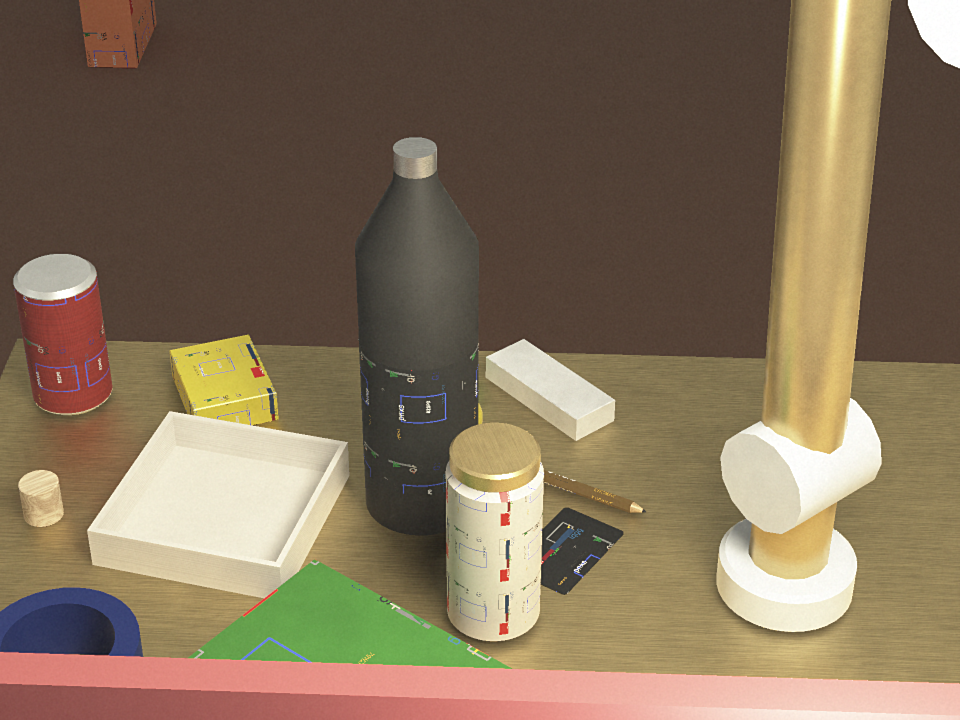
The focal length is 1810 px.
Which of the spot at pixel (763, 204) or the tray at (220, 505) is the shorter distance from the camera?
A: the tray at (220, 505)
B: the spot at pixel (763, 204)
A
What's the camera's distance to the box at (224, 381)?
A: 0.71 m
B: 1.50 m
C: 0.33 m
B
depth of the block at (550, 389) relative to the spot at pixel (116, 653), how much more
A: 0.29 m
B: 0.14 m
A
